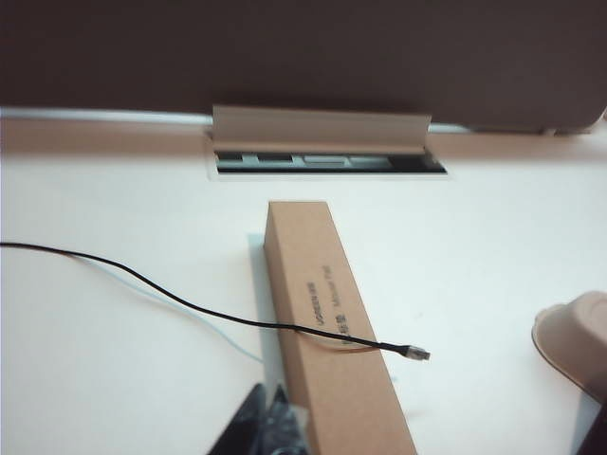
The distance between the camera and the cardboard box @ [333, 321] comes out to 14.0 inches.
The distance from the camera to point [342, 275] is 15.7 inches.
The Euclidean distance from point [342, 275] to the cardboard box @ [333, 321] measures 2.2 inches.
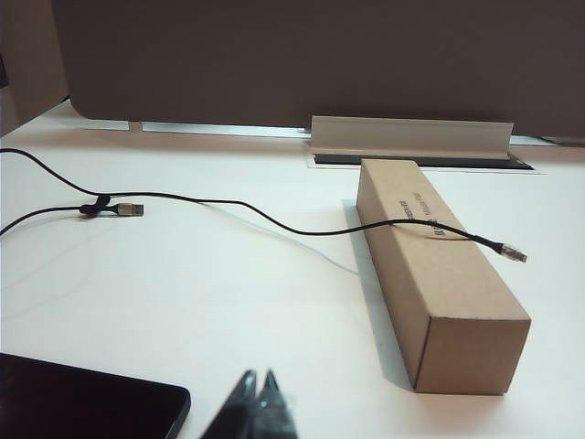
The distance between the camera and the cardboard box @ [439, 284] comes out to 11.5 inches.
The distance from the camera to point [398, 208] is 15.5 inches.
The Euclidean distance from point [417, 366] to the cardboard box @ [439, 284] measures 2.3 inches.
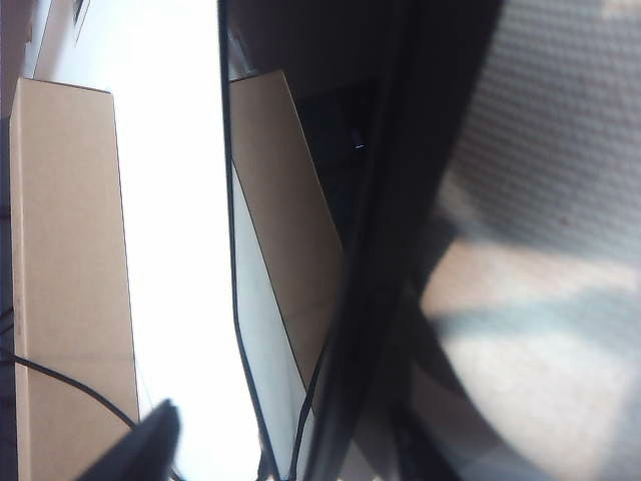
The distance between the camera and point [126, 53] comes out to 13.9 inches.
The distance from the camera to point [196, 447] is 9.9 inches.
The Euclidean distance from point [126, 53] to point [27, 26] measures 16.5 inches.
